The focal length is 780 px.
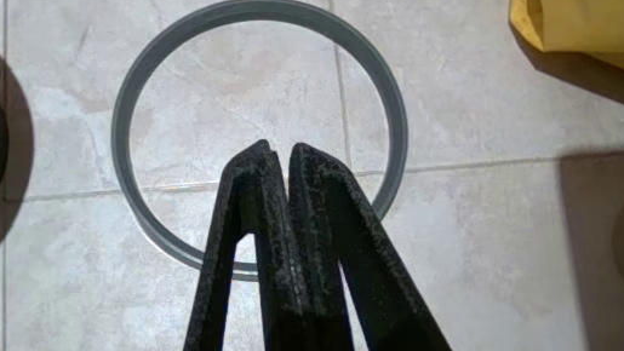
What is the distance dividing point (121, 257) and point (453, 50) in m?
0.348

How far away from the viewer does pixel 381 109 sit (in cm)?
70.7

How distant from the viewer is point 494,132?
706mm

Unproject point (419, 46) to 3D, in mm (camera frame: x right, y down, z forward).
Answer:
(94, -116, 723)

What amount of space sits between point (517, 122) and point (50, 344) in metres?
0.447

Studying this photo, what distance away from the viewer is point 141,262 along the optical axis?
2.163ft

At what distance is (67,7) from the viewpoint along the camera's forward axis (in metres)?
0.714

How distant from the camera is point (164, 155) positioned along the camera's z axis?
685mm

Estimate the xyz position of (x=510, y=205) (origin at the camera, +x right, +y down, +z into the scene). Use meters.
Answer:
(0.167, 0.026, 0.690)

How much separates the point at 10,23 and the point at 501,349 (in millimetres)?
523

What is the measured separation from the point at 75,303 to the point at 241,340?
0.145m

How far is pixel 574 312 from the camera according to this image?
0.670 meters

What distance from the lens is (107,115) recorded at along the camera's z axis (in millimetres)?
691

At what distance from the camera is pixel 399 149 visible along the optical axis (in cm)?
69.2

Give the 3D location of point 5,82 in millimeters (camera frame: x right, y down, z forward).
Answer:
(-283, -86, 694)

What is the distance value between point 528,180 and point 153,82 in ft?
1.119

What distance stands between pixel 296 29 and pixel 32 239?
0.302 metres

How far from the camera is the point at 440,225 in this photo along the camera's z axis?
68.2 centimetres
